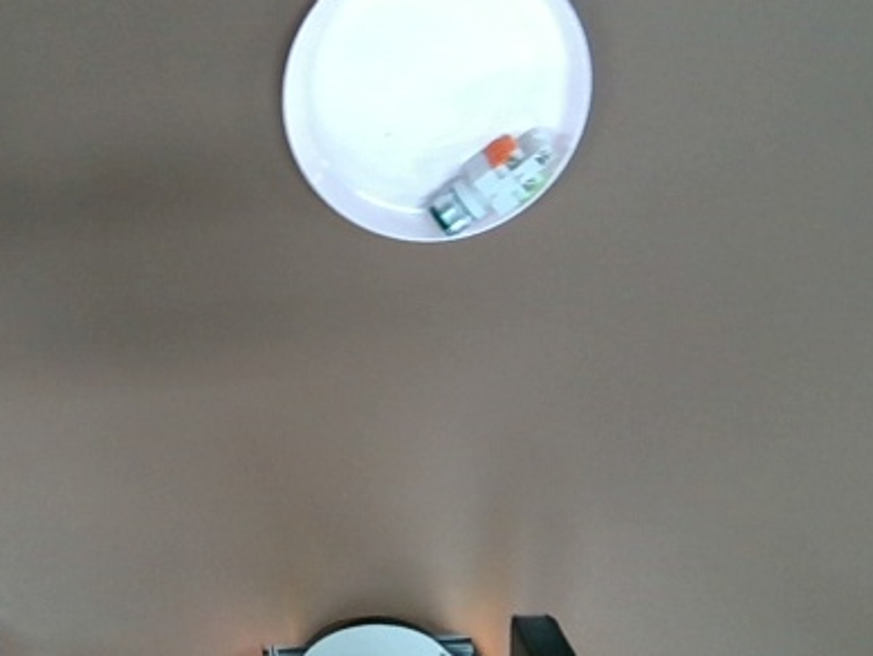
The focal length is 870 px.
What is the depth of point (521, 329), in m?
0.62
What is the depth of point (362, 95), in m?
0.54
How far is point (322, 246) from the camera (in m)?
0.59
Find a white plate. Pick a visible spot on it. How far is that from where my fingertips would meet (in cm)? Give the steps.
Where the fingertips would meet: at (255, 634), depth ≈ 16.4 cm
White plate: at (445, 46), depth ≈ 52.6 cm
Ahead = object depth - fingertip depth = 52.6 - 16.4 = 36.2 cm
Right of the fingertips ≈ 9.2 cm
Down from the fingertips ≈ -22.5 cm
Straight-line distance = √(ahead² + right² + down²) = √(36.2² + 9.2² + (-22.5)²) = 43.6 cm
